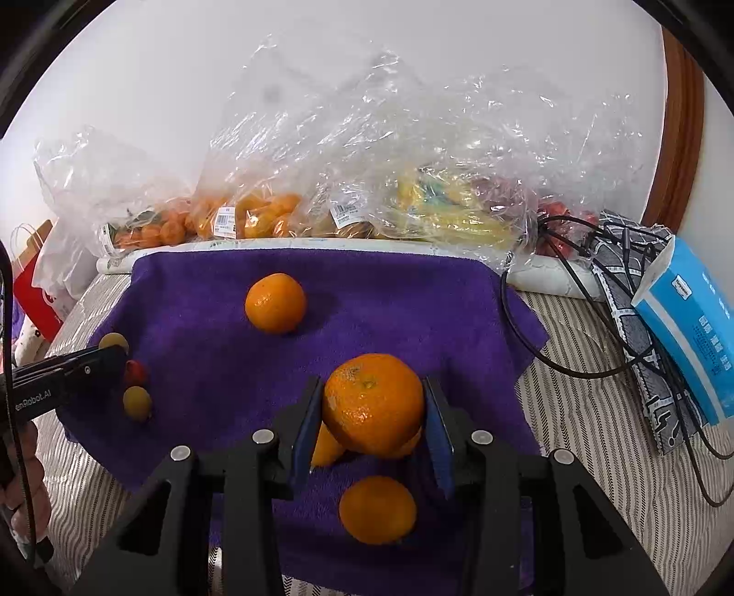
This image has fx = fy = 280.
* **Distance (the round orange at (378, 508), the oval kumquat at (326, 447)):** 4.0 cm
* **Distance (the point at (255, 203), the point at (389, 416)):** 29.0 cm
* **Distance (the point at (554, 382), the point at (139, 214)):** 54.8 cm
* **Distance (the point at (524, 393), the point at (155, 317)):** 32.4 cm
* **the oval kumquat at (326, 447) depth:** 12.4 cm
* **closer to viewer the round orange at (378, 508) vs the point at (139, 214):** the round orange at (378, 508)
